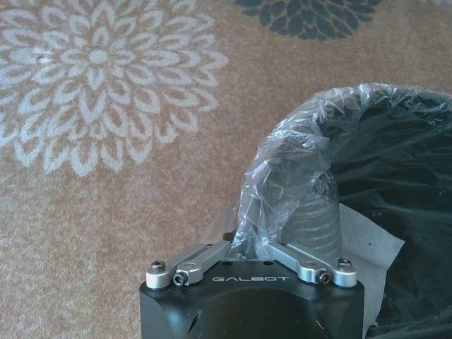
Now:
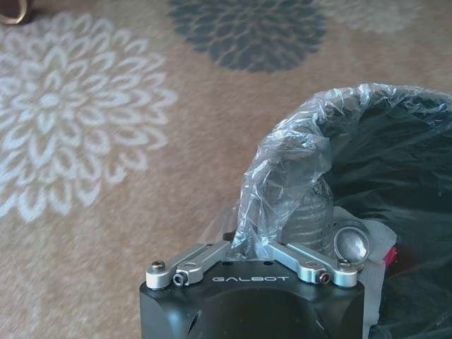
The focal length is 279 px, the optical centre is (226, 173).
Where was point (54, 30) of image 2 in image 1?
out of view
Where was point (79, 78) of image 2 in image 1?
[127, 36]
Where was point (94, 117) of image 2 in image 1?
[143, 76]
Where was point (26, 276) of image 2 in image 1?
[81, 229]
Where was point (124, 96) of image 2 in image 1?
[174, 56]
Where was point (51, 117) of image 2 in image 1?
[100, 74]
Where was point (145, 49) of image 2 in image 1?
[194, 9]
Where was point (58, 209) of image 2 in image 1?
[110, 165]
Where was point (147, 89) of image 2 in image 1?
[197, 50]
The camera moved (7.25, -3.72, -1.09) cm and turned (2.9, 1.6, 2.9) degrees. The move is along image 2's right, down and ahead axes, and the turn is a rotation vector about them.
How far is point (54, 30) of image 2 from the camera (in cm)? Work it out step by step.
Same point in image 1: out of view, so can't triangulate
Estimated depth ≈ 56.1 cm
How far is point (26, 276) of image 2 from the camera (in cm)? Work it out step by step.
Same point in image 1: (81, 229)
Lens distortion: small
Corrected for the turn = (81, 229) rotated by (-2.9, -1.6, -2.9) degrees = (73, 253)
Parallax in x = 73 - 26 = 47 px
Pixels from centre = 73 - 226 = -153 px
Depth = (focal length * move right - pixels from centre * move ahead) / parallax = (279 * 7.25 - (-153) * (-1.09)) / 47 = (2022.75 - 166.77) / 47 = 1855.98 / 47 = 39.5 cm
